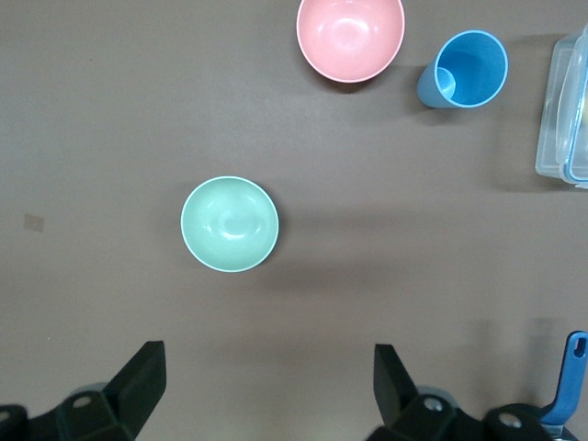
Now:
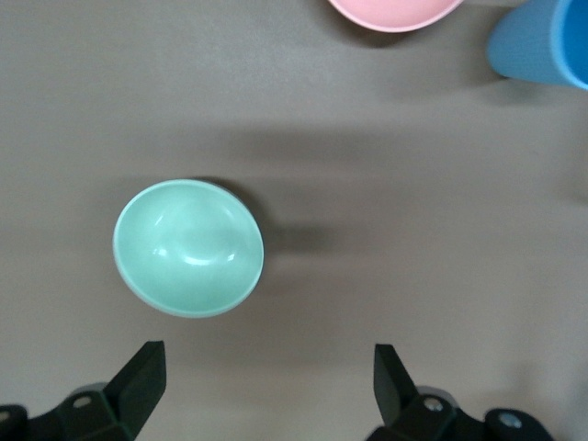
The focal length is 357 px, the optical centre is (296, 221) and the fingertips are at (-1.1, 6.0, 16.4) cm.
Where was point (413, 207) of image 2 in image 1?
[380, 195]
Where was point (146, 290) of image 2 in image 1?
[199, 252]
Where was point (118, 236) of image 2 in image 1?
[184, 214]
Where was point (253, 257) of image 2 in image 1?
[271, 230]
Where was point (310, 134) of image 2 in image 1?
[307, 149]
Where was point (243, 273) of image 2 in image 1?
[264, 242]
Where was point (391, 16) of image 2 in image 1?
[352, 74]
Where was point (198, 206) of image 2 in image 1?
[235, 197]
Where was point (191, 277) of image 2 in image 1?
[228, 247]
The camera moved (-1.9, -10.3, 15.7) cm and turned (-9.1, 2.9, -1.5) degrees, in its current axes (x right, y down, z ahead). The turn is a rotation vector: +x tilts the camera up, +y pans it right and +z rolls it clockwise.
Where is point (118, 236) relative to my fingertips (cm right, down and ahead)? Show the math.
Match in image 1: (184, 214)
Lens distortion: small
With the camera's turn undone = (184, 214) rotated by (9.1, -2.9, 1.5) degrees = (163, 153)
Parallax in y = 153 − 236 = -83 px
Pixels from centre = 153 − 221 = -68 px
Depth = (focal length × move down − pixels from centre × move ahead) ÷ parallax = (357 × (-10.3) − (-68) × 15.7) ÷ (-83) = (-3677.1 − (-1067.6)) ÷ (-83) = -2609.5 ÷ (-83) = 31.4 cm
Right of the camera = (x − centre x) × depth ÷ focal length = (118 − 296) × 31.4 ÷ 357 = -15.7 cm
Down from the camera = (y − centre y) × depth ÷ focal length = (236 − 221) × 31.4 ÷ 357 = 1.3 cm
From the fingertips = (right, down, depth) − fingertips = (-15.7, 1.3, 31.4) − (-1.1, 6.0, 16.4) = (-14.6, -4.7, 15.0) cm
Between the fingers? no
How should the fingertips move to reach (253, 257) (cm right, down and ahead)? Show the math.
Match in image 1: (271, 230)
Lens distortion: small
With the camera's turn undone = (271, 230) rotated by (9.1, -2.9, 1.5) degrees = (253, 172)
Parallax in y = 172 − 257 = -85 px
Pixels from centre = 172 − 221 = -49 px
Depth = (focal length × move down − pixels from centre × move ahead) ÷ parallax = (357 × (-10.3) − (-49) × 15.7) ÷ (-85) = (-3677.1 − (-769.3)) ÷ (-85) = -2907.8 ÷ (-85) = 34.2 cm
Right of the camera = (x − centre x) × depth ÷ focal length = (253 − 296) × 34.2 ÷ 357 = -4.1 cm
Down from the camera = (y − centre y) × depth ÷ focal length = (257 − 221) × 34.2 ÷ 357 = 3.4 cm
From the fingertips = (right, down, depth) − fingertips = (-4.1, 3.4, 34.2) − (-1.1, 6.0, 16.4) = (-3.0, -2.6, 17.8) cm
Between the fingers? no
